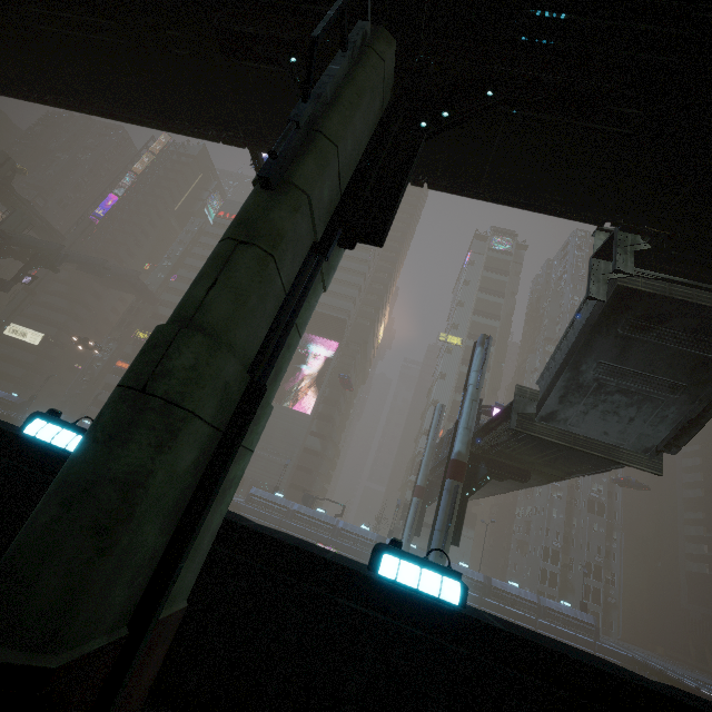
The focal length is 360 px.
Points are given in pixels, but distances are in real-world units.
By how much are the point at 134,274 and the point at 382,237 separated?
71.6 metres

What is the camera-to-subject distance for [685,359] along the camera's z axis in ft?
37.4

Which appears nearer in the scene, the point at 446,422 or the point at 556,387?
the point at 556,387

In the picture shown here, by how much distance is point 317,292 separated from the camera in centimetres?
552

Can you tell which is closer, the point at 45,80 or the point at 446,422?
the point at 45,80

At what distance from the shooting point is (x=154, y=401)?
115 inches

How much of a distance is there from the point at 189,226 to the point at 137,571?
8851 cm

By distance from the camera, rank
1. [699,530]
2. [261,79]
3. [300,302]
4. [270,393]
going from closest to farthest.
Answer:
[300,302] → [270,393] → [261,79] → [699,530]

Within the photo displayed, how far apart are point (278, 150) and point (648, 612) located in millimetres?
88491

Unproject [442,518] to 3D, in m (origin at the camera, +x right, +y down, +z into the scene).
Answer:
(4.32, 8.16, 17.83)

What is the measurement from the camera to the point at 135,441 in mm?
2777

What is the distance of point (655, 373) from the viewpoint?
1188 centimetres

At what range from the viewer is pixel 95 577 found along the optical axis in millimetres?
2508

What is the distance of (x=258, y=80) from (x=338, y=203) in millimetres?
6169

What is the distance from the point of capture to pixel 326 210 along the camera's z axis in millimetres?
4727

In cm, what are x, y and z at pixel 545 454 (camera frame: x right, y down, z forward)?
(882, 458, 1656)

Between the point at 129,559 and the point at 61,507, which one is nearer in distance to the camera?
the point at 61,507

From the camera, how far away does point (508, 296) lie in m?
79.1

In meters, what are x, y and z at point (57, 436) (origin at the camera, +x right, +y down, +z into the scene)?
(-4.66, 1.26, 5.55)

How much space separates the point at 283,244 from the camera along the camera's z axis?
12.7ft

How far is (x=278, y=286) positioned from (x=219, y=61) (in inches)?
323

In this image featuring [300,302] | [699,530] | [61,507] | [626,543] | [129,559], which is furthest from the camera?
[626,543]

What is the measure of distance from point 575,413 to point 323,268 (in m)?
12.5
